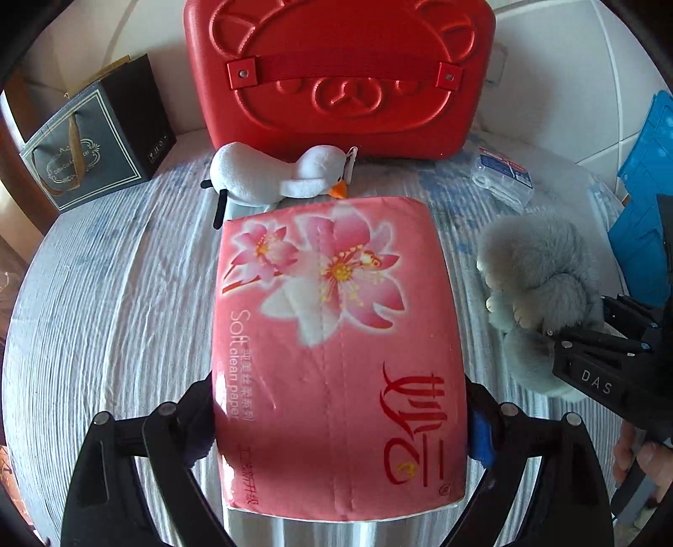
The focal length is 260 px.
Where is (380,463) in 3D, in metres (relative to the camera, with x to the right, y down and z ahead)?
(0.014, 0.055, 0.065)

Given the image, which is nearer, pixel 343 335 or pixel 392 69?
pixel 343 335

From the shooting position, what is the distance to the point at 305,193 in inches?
8.38

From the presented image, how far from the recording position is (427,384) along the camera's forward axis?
0.241 feet

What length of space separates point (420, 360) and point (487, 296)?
15.8 cm

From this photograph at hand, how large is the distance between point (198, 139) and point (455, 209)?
0.376 metres

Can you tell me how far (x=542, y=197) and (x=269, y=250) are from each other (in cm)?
37.9

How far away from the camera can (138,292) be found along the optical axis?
0.640 ft

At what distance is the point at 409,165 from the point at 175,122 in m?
0.378

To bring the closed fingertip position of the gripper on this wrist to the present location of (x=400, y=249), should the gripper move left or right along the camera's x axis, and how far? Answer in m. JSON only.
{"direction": "right", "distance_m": 0.024}

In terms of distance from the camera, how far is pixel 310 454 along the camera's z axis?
67 mm

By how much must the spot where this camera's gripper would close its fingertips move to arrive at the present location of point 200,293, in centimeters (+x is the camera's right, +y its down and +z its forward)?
(-11.3, -2.8, 6.5)

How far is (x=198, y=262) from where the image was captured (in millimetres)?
209

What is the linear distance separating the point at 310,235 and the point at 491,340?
0.552ft

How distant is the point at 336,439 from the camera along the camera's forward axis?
0.226 ft

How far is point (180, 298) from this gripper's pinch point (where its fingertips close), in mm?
148

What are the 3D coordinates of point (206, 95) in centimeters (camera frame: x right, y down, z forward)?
(-11.4, -16.7, 16.2)

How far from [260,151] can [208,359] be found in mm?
182

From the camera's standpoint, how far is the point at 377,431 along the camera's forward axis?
0.069 meters

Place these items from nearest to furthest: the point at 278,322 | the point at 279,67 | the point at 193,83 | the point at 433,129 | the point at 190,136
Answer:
the point at 278,322, the point at 279,67, the point at 433,129, the point at 193,83, the point at 190,136

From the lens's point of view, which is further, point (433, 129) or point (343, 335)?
point (433, 129)

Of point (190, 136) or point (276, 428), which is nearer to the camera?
point (276, 428)

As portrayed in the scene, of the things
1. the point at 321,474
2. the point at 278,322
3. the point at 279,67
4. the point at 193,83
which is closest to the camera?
the point at 321,474

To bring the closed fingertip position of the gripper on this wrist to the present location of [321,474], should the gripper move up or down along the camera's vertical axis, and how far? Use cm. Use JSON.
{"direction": "down", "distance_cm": 2.4}

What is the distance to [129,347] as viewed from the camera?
17.0 centimetres

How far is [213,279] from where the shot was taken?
0.201 m

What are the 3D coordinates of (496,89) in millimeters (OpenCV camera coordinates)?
(263, -319, 270)
